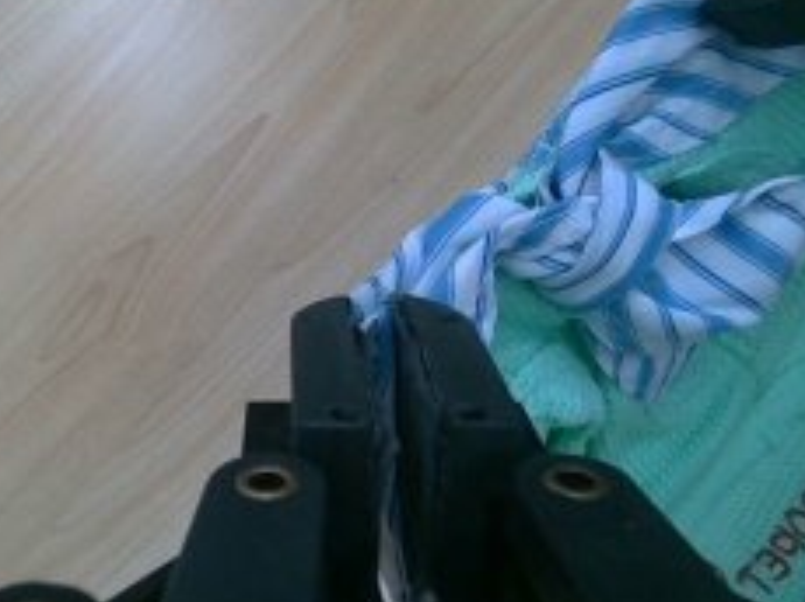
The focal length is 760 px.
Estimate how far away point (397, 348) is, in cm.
9.4
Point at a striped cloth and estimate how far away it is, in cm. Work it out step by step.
Location: (666, 271)
Opposite edges: (565, 110), (771, 304)
Span in pixels = √((771 − 565)² + (304 − 110)²) = 283 px
Physical span ≈ 4.2 cm
Depth = focal length × physical span ÷ span in pixels = 760 × 4.2 ÷ 283 = 11.3 cm
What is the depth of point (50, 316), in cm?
27.9
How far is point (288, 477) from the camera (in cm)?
7.2
